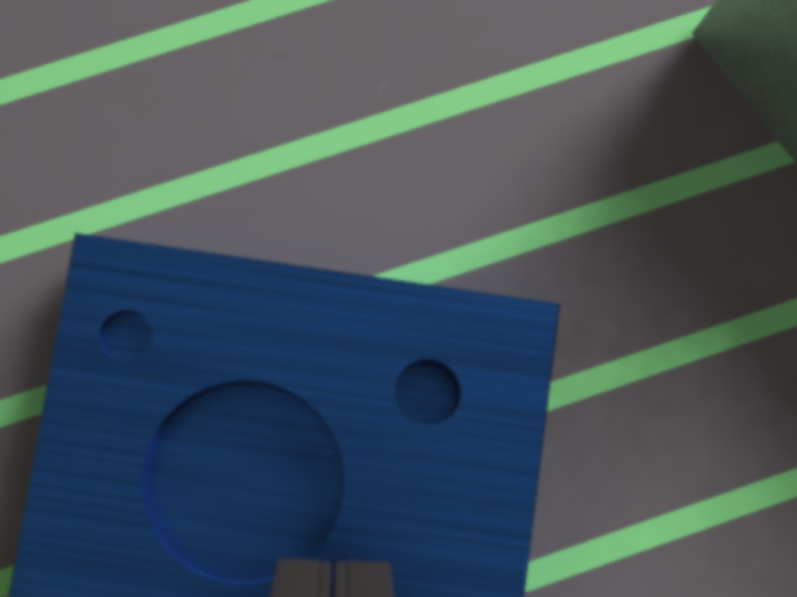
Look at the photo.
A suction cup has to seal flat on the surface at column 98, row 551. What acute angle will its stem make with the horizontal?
90°
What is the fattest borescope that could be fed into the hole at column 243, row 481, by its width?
0.04 meters
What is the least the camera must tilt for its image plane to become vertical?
77°
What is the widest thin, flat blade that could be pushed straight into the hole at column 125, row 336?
0.01 meters
